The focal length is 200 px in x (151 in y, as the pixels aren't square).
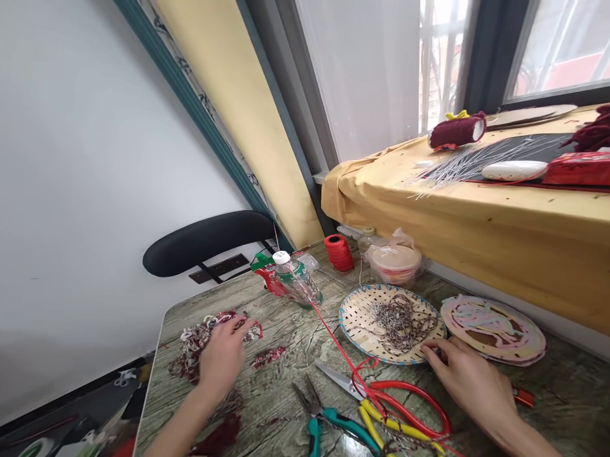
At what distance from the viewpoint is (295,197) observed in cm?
59.9

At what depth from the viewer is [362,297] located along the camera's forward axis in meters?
0.459

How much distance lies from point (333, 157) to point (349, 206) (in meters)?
0.167

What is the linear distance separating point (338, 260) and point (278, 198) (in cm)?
29.0

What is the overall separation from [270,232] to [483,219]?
765mm

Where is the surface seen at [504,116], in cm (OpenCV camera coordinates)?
(53.8, -40.1, 53.8)

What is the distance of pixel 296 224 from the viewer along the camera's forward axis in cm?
66.5

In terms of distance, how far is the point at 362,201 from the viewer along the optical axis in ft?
1.441

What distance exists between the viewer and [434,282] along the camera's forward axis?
0.471 m

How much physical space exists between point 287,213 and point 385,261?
0.354 metres

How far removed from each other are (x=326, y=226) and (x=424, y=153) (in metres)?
0.398

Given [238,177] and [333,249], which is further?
[238,177]

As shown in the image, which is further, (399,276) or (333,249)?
(333,249)

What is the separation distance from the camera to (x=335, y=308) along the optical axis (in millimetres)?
474

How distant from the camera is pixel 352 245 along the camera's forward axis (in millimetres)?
682

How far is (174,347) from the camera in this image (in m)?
0.499

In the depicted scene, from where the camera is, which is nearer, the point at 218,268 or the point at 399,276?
the point at 399,276

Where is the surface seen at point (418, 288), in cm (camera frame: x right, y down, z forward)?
(26.7, 18.8, 46.9)

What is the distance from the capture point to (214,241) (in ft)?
2.580

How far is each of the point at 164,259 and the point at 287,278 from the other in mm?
554

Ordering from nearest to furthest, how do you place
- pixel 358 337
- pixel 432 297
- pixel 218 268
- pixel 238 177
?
pixel 358 337 < pixel 432 297 < pixel 238 177 < pixel 218 268

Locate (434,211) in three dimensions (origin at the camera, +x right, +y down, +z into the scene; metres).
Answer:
(0.198, -0.035, 0.305)

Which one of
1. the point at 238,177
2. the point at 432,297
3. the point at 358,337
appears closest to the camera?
the point at 358,337
